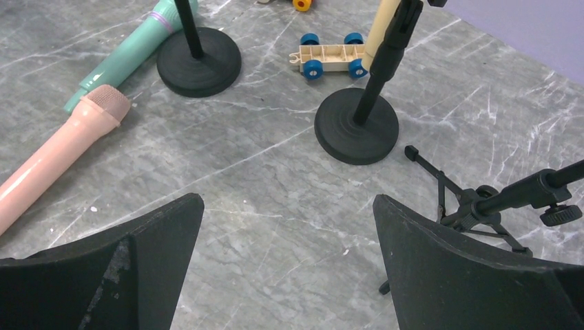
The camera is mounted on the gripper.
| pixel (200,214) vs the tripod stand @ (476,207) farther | the tripod stand @ (476,207) |
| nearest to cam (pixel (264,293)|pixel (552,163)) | pixel (264,293) |
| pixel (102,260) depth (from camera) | 7.6 cm |
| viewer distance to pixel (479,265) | 6.3 cm |
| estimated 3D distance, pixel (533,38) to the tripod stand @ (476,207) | 34.8 cm |
